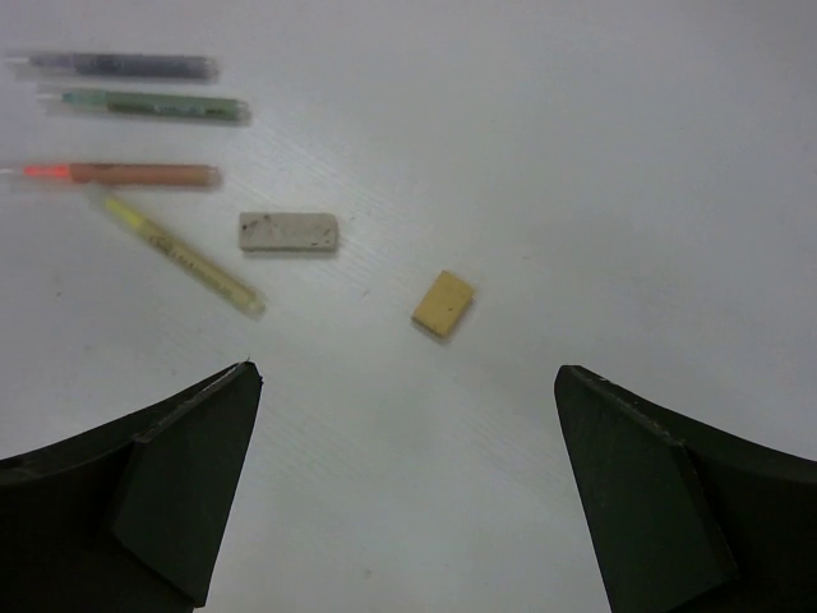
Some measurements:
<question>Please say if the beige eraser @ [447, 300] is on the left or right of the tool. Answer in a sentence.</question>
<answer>To center on the beige eraser @ [447, 300], the arm must translate right.</answer>
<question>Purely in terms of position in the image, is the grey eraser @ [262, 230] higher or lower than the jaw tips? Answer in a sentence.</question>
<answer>In the image, the grey eraser @ [262, 230] appears higher than the jaw tips.</answer>
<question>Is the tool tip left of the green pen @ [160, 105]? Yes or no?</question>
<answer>No.</answer>
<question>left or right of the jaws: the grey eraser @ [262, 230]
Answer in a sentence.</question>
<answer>In this image, the grey eraser @ [262, 230] sits on the gripper's left.</answer>
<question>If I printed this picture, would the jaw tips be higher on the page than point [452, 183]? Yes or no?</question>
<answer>No.</answer>
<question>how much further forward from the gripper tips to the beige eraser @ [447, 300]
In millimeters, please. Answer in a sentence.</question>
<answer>In the pointing direction, the distance still to close between the jaws and the beige eraser @ [447, 300] is 103 millimeters.</answer>
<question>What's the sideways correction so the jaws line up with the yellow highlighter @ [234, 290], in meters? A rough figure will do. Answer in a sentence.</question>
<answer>I need to move sideways to line up with the yellow highlighter @ [234, 290], and the move is 0.09 meters to the left.</answer>
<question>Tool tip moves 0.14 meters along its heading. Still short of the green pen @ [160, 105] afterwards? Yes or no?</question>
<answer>Yes.</answer>
